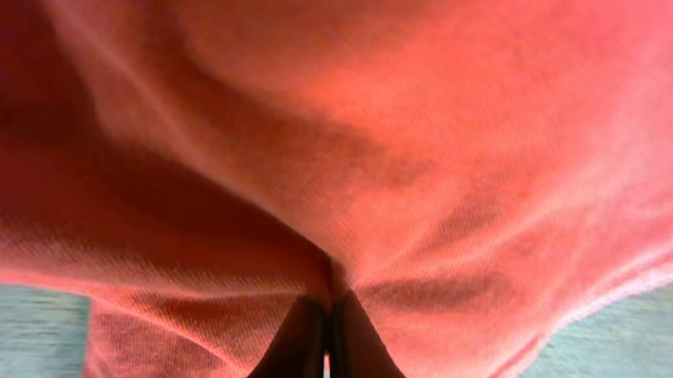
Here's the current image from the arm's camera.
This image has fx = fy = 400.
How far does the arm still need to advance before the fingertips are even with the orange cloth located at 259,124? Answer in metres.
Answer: 0.013 metres
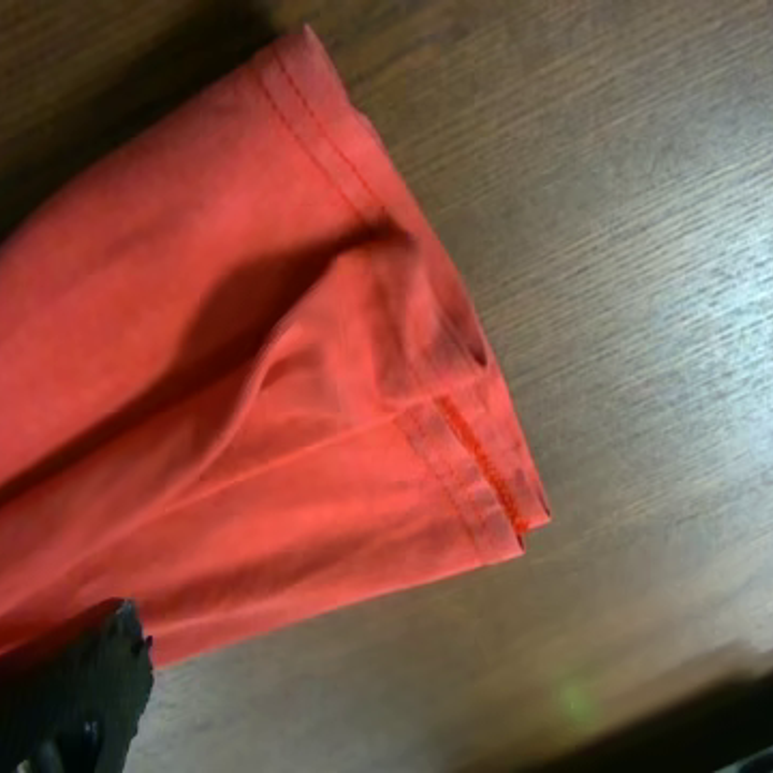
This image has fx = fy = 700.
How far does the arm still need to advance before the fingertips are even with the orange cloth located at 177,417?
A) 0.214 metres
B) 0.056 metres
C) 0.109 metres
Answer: C
